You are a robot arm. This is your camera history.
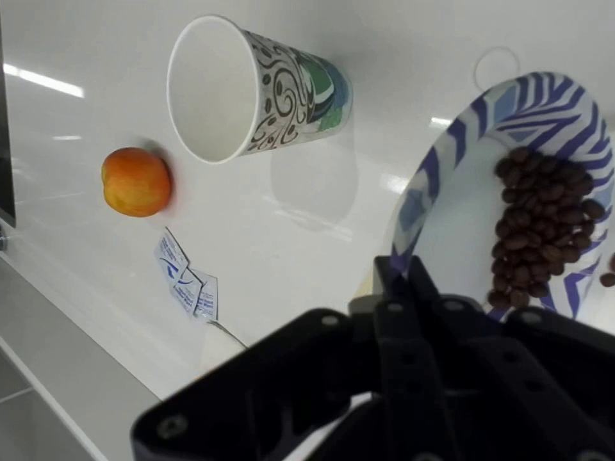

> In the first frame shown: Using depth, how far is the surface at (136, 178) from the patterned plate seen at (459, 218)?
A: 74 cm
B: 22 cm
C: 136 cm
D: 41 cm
D: 41 cm
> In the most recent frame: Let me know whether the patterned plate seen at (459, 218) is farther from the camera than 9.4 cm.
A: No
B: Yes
B: Yes
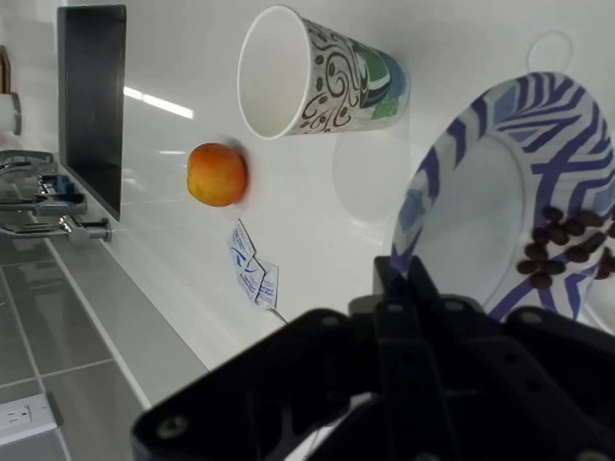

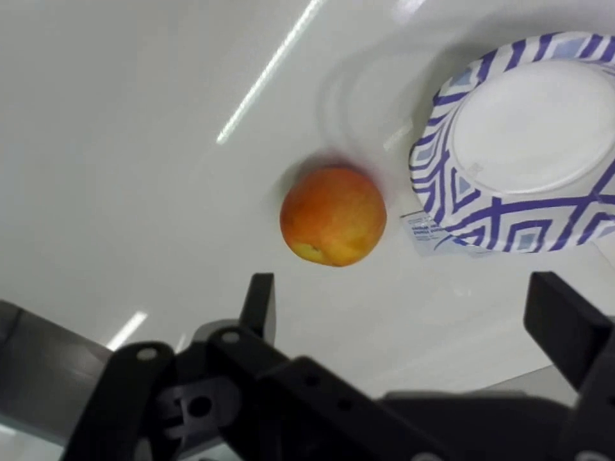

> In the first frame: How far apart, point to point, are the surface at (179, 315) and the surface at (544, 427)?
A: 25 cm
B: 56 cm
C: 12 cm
B: 56 cm
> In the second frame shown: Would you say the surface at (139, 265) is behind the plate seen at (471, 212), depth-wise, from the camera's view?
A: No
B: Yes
B: Yes
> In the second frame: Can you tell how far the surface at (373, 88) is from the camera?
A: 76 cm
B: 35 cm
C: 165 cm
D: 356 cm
B: 35 cm
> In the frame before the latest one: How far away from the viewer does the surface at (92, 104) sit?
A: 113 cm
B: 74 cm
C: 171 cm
A: 113 cm
